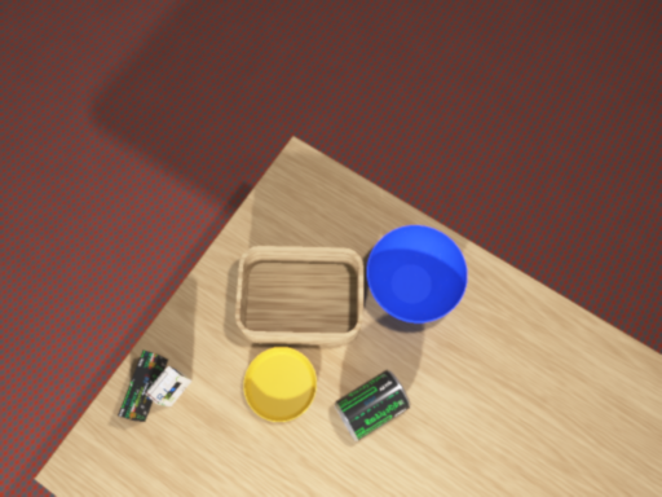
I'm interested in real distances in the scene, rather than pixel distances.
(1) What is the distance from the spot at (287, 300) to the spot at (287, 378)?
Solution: Around 5 inches
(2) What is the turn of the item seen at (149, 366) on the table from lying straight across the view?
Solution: Around 74 deg
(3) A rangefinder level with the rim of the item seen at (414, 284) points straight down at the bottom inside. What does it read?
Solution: Around 3 inches
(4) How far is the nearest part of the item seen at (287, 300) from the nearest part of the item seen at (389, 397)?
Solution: Around 3 inches
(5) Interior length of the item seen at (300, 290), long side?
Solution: Around 8 inches
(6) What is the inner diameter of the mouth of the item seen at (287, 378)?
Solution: Around 5 inches
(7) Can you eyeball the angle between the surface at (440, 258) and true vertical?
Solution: Around 37 deg
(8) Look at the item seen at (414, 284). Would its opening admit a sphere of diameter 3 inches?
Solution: Yes
